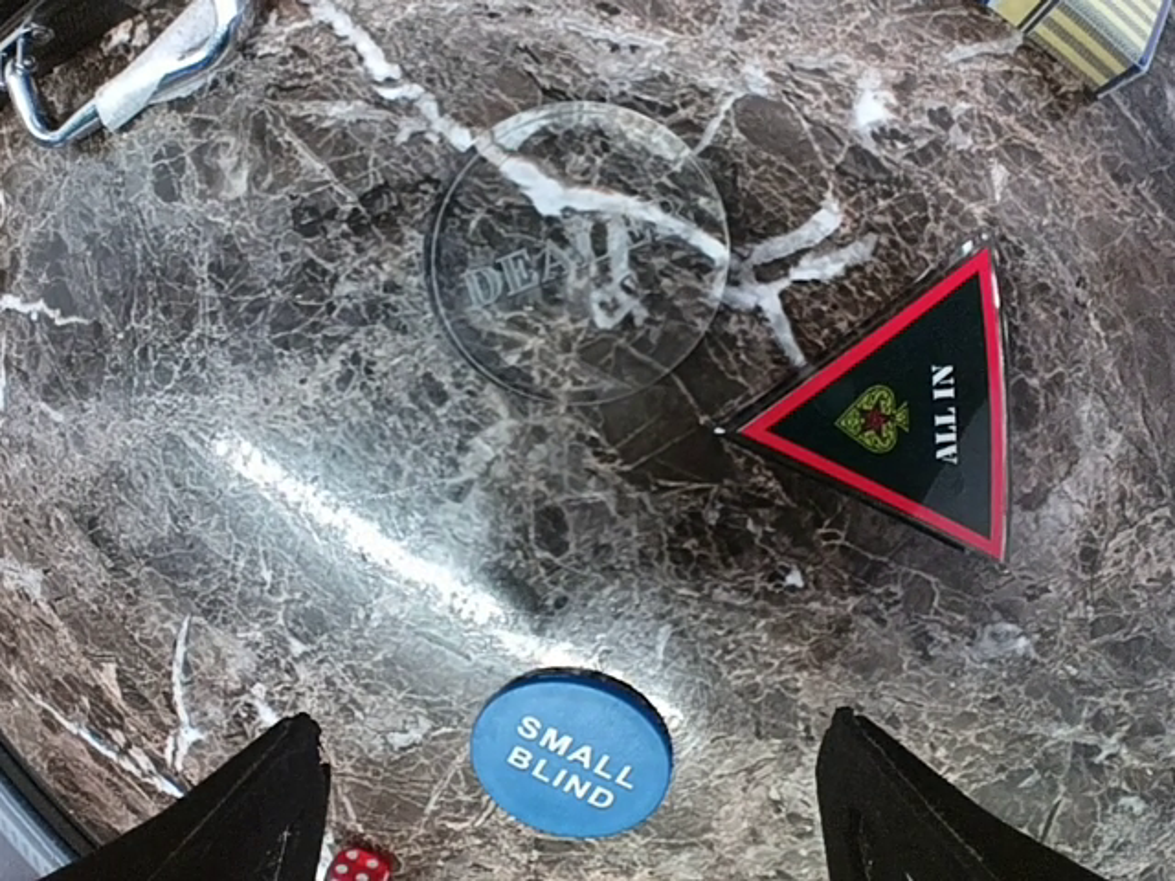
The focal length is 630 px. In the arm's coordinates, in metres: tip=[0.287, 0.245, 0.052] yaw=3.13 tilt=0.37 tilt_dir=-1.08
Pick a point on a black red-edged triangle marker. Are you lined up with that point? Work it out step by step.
Black red-edged triangle marker: pixel (900, 421)
Going straight down, the gripper lands at: (607, 654)
Offset right in the image ≈ 0.056 m
Offset up in the image ≈ 0.054 m
Image right, in the arm's axes = (cos(yaw), sin(yaw)) = (cos(3.13), sin(3.13)) = (-1.000, 0.012)
Image up, in the arm's axes = (-sin(yaw), cos(yaw)) = (-0.012, -1.000)
Move = offset right × image right + offset up × image up = 0.056 × (-1.000, 0.012) + 0.054 × (-0.012, -1.000) = (-0.057, -0.053) m
Goal = tip + move = (0.287, 0.245) + (-0.057, -0.053) = (0.230, 0.192) m
Length of the move = √((-0.057)² + (-0.053)²) = 0.078 m
Lined up (within 0.02 m)? 0.078 ≥ 0.02, so no
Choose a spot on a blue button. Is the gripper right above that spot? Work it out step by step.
Blue button: pixel (573, 751)
Going straight down, the gripper lands at: (607, 654)
Offset right in the image ≈ -0.007 m
Offset up in the image ≈ -0.025 m
Image right, in the arm's axes = (cos(yaw), sin(yaw)) = (cos(3.13), sin(3.13)) = (-1.000, 0.012)
Image up, in the arm's axes = (-sin(yaw), cos(yaw)) = (-0.012, -1.000)
Move = offset right × image right + offset up × image up = -0.007 × (-1.000, 0.012) + (-0.025) × (-0.012, -1.000) = (0.007, 0.025) m
Goal = tip + move = (0.287, 0.245) + (0.007, 0.025) = (0.294, 0.270) m
Length of the move = √(0.007² + 0.025²) = 0.026 m
Lined up (within 0.02 m)? 0.026 ≥ 0.02, so no
